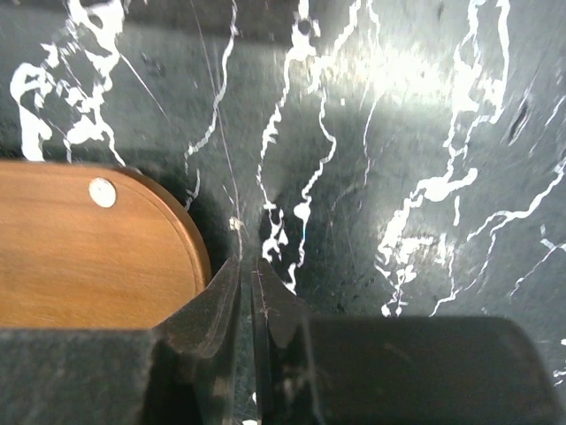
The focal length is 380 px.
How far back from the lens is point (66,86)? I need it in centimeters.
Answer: approx. 17.6 cm
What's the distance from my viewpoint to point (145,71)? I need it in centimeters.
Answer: approx. 16.9 cm
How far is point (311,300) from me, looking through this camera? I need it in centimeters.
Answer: approx. 18.4 cm
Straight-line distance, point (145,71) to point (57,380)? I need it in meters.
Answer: approx. 0.166 m
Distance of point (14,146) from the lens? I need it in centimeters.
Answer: approx. 18.7 cm
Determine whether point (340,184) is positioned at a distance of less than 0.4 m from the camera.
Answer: yes
